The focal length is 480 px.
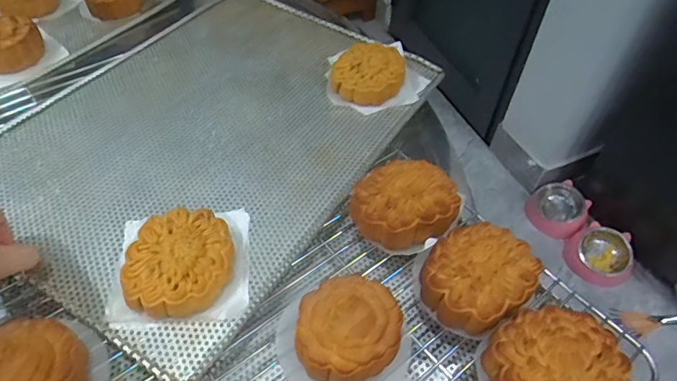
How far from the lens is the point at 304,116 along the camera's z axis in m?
0.511

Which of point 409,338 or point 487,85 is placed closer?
point 409,338

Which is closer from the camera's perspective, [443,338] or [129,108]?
[443,338]

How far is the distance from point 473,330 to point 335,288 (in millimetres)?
104

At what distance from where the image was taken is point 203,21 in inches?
23.89

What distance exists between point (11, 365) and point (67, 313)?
0.057 meters

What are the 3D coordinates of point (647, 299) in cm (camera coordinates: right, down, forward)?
(76.9, 27.1, 119.8)

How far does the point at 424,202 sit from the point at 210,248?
17.2 centimetres

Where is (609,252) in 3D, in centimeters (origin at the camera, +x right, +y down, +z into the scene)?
(68.1, 15.7, 121.1)

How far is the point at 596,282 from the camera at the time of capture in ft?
4.168

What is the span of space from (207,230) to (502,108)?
1.345 meters

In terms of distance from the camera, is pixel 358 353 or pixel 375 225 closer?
pixel 358 353

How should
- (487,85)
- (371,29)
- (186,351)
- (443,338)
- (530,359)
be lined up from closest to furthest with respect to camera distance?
(530,359), (186,351), (443,338), (487,85), (371,29)

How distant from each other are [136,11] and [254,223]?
42.3 centimetres

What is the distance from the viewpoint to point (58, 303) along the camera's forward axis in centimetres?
35.6

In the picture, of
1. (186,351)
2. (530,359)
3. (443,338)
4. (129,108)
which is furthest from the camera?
(129,108)

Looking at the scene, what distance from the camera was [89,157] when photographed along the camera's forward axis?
0.455 meters

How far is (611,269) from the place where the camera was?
1.229 m

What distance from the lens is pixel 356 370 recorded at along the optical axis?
1.015 feet

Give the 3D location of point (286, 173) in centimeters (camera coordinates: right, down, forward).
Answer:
(-5.0, -1.6, 46.0)

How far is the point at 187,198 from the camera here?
436 mm

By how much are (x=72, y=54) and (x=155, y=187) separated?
11.36 inches

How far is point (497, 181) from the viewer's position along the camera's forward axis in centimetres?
148.7
